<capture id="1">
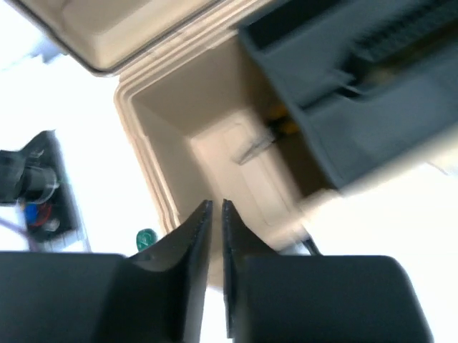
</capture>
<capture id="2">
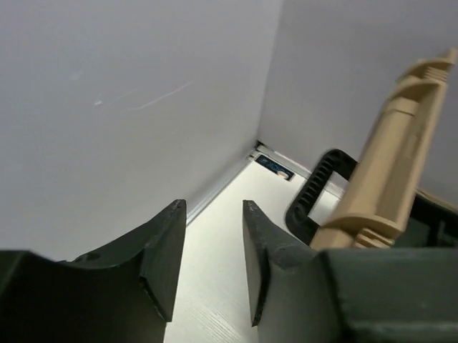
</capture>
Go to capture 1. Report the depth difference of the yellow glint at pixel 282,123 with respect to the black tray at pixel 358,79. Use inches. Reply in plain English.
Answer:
Measured from the camera, the yellow glint at pixel 282,123 sits behind the black tray at pixel 358,79 by 5.6 inches.
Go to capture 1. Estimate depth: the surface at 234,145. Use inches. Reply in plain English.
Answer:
The camera is separated from the surface at 234,145 by 17.4 inches.
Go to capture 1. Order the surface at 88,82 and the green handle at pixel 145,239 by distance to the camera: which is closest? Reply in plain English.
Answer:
Of the two, the surface at 88,82 and the green handle at pixel 145,239, the one nearest the camera is the green handle at pixel 145,239.
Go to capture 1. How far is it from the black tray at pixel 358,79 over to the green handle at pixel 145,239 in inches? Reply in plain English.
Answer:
The distance from the black tray at pixel 358,79 to the green handle at pixel 145,239 is 14.1 inches.
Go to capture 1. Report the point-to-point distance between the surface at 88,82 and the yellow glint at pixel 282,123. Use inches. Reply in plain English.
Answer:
The 3D distance between the surface at 88,82 and the yellow glint at pixel 282,123 comes to 15.4 inches.
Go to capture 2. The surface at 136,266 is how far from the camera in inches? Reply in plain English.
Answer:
Relative to the camera, the surface at 136,266 sits at a depth of 2.7 inches.
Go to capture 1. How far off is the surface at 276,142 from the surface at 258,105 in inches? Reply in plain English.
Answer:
Measured in 3D, the distance from the surface at 258,105 to the surface at 276,142 is 2.7 inches.
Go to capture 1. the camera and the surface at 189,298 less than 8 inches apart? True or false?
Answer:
True
